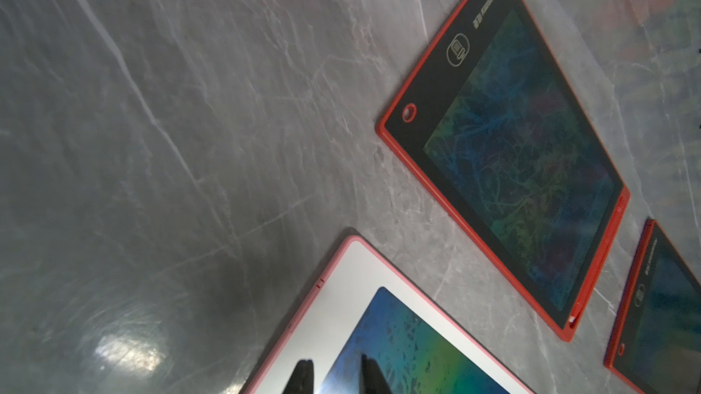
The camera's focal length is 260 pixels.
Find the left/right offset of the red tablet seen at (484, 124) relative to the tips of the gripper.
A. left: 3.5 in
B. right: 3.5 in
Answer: B.
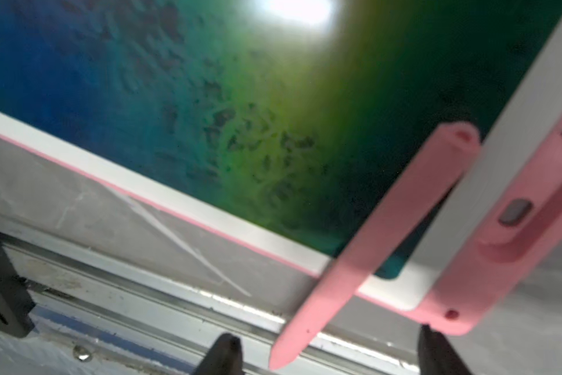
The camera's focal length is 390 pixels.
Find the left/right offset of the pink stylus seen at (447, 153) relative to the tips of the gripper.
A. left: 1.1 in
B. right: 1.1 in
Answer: B.
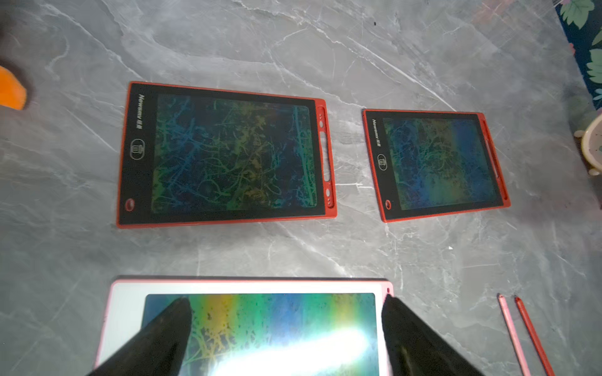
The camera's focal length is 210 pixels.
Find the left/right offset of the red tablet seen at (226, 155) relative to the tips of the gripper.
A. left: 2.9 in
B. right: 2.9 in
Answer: A.
